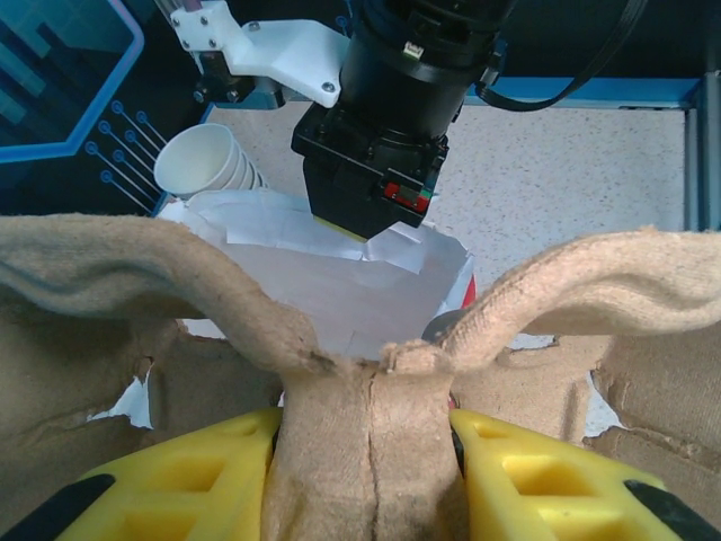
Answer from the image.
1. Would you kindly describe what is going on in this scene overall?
In the foreground, yellow gripper fingers are at a brown molded cardboard piece. Behind it, a black robot arm with a white bracket reaches over an open white paper bag. A stack of white cups lies on its side nearby, on a pale surface.
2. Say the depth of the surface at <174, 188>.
approximately 42.4 cm
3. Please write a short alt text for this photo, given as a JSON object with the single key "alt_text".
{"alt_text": "Yellow gripper fingers at a brown molded cardboard piece, with a black robot arm over an open paper bag behind it"}
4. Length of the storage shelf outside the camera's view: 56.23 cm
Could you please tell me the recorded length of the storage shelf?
56.23 cm
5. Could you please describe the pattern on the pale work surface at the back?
Small dark speckles
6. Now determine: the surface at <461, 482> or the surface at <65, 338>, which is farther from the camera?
the surface at <65, 338>
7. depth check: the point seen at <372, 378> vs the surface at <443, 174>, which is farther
the surface at <443, 174>
